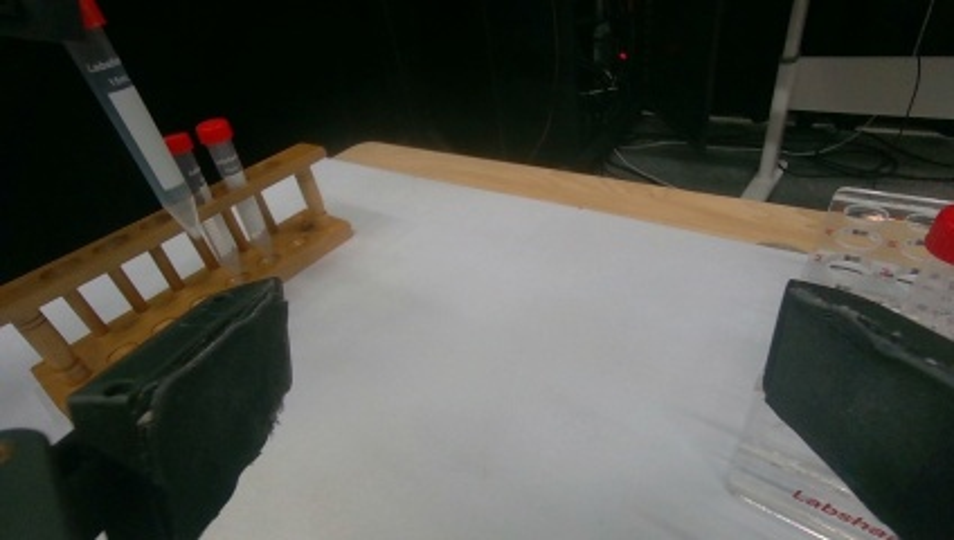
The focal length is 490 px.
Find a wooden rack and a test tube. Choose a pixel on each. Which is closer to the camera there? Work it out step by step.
Wooden rack: pixel (309, 232), depth ≈ 43.5 cm
Test tube: pixel (97, 61), depth ≈ 21.6 cm
Compare the depths: 21.6 < 43.5
Closer: test tube
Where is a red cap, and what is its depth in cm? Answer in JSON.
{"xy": [212, 129], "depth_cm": 33.2}
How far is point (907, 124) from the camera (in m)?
1.641
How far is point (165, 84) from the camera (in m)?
1.054
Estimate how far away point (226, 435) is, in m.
0.068
